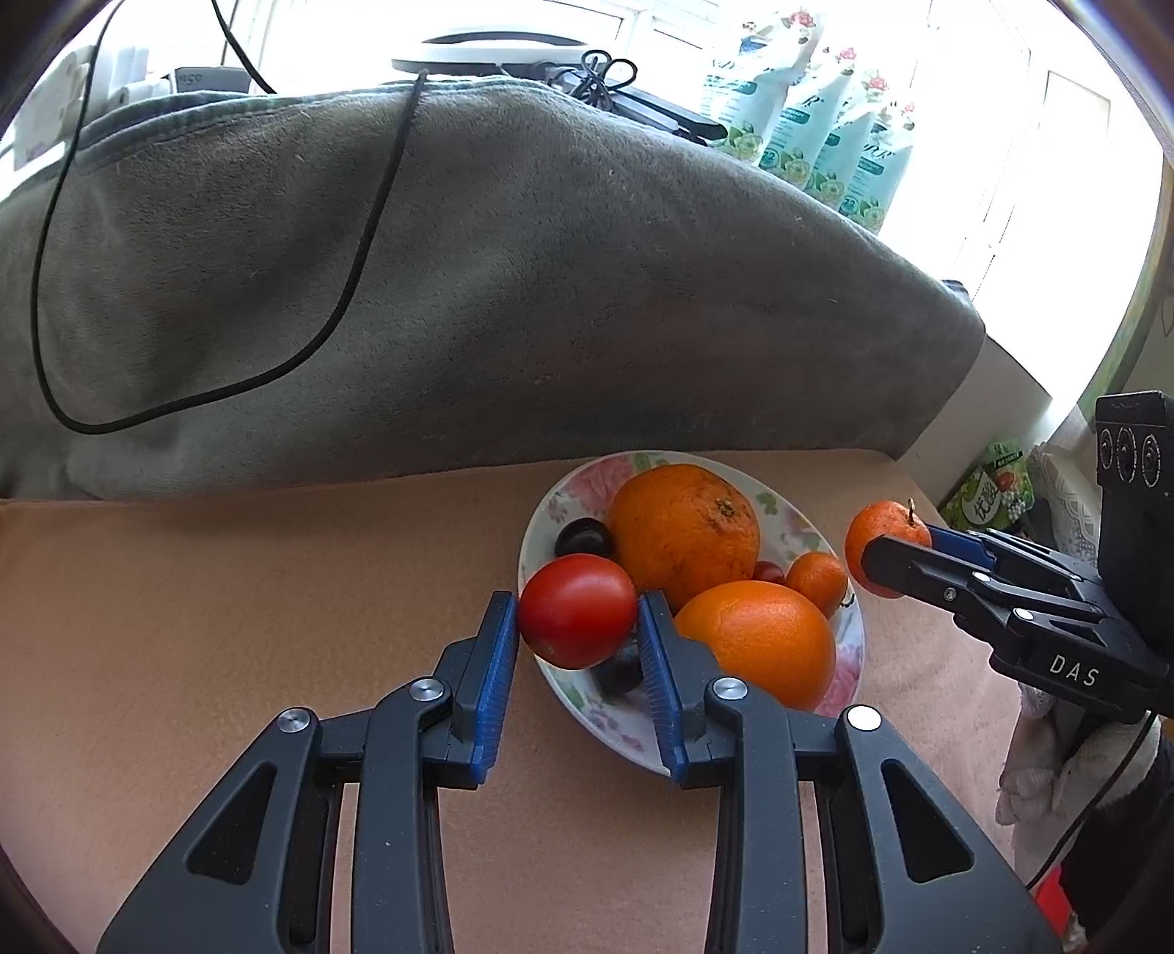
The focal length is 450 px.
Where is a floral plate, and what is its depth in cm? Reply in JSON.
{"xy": [621, 723], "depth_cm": 14.9}
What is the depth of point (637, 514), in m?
0.19
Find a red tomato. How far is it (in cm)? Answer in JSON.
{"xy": [577, 607], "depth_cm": 10.8}
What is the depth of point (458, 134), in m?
0.12
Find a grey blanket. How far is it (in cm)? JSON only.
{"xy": [577, 279], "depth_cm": 16.1}
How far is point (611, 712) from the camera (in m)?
0.15
